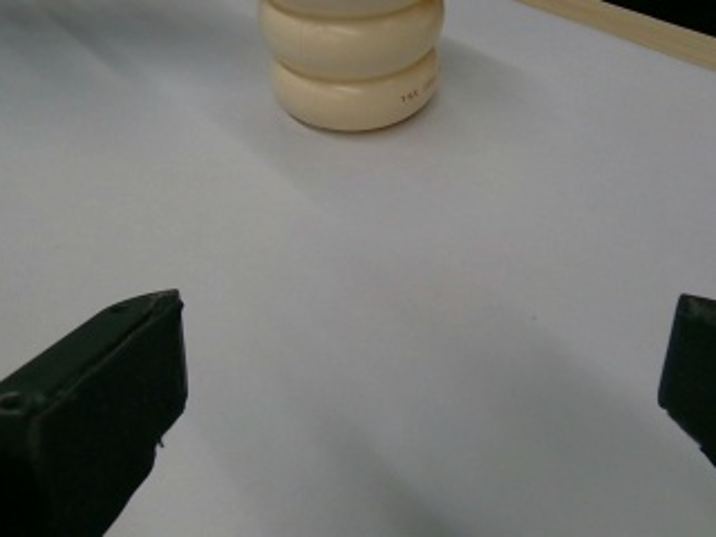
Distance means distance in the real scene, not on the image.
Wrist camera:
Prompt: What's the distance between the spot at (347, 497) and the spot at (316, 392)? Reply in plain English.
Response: The spot at (316, 392) lies at a distance from the spot at (347, 497) of about 3.9 centimeters.

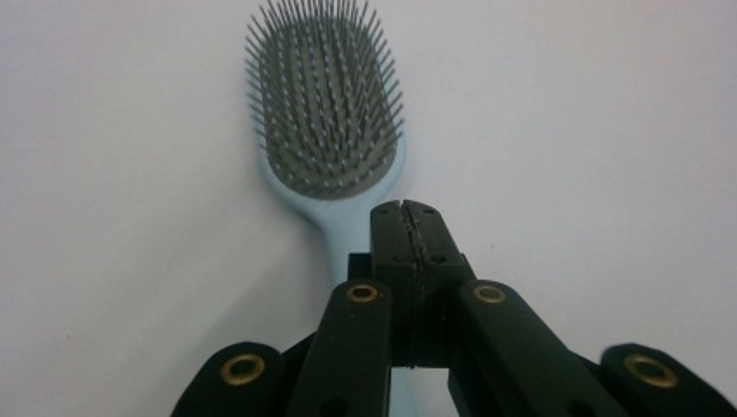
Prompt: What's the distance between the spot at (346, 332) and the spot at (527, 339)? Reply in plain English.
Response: The spot at (527, 339) lies at a distance from the spot at (346, 332) of about 2.9 centimeters.

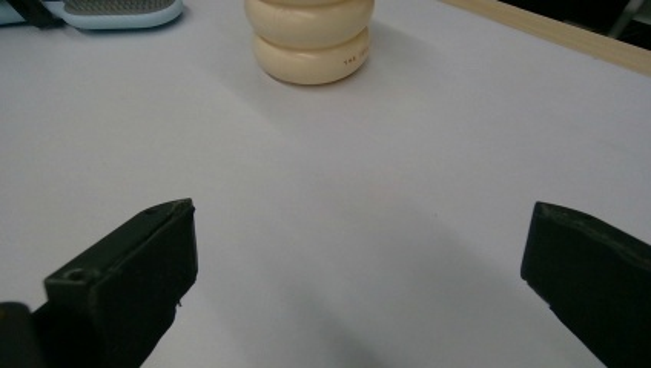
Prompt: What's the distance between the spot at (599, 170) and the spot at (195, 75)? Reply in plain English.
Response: The spot at (195, 75) lies at a distance from the spot at (599, 170) of about 31.6 centimeters.

